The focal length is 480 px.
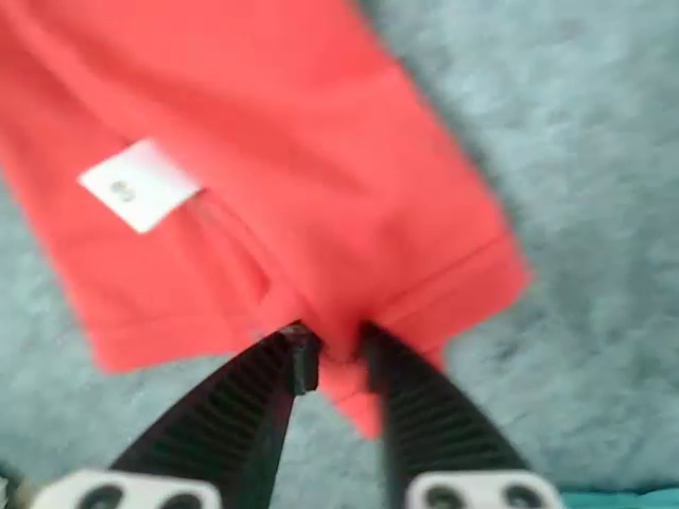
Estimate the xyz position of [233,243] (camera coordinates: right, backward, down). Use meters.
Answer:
(-0.035, -0.144, -0.004)

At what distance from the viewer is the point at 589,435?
18.4 centimetres

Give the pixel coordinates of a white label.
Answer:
[139,186]

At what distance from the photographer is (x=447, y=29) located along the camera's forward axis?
0.124 meters

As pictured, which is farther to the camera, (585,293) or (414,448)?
(585,293)

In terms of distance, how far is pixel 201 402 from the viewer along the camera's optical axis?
9.5cm

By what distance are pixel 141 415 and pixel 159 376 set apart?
0.022 metres

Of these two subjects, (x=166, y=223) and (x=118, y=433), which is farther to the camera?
(x=118, y=433)

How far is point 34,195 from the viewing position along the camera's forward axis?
0.144m

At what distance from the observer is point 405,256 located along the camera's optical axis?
13.8cm

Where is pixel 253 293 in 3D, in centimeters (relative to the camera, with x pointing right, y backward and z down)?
(-3.1, -15.1, 1.2)

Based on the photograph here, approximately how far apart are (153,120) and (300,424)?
124mm

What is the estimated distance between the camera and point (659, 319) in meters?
0.160

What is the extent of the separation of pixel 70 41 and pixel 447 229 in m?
0.109

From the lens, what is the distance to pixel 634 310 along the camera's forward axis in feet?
0.519

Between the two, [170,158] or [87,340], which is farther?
[87,340]

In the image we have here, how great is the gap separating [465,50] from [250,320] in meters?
0.105

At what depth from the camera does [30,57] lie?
12.5 centimetres
